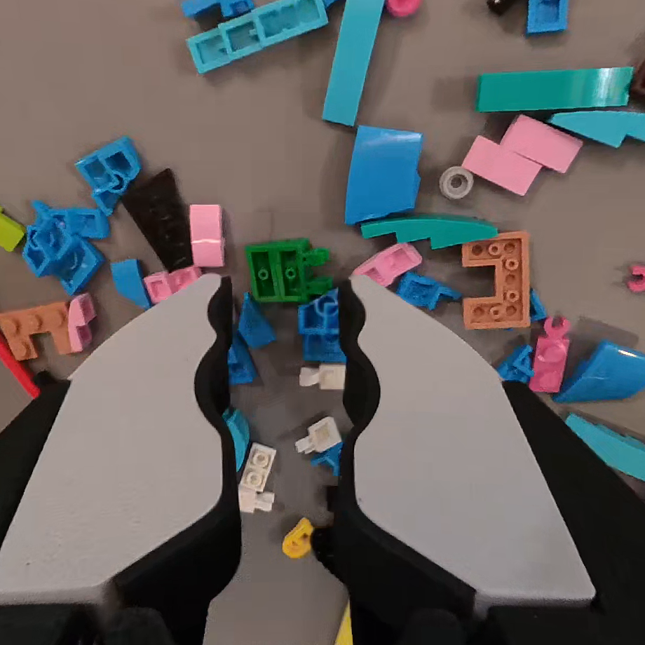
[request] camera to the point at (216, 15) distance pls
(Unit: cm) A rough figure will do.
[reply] 13
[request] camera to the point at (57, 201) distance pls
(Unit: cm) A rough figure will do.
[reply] 15
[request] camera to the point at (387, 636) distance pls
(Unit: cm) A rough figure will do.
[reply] 21
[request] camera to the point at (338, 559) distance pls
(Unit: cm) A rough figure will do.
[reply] 8
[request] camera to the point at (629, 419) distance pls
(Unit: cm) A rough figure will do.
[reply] 17
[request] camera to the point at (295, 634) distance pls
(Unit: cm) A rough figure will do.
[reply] 22
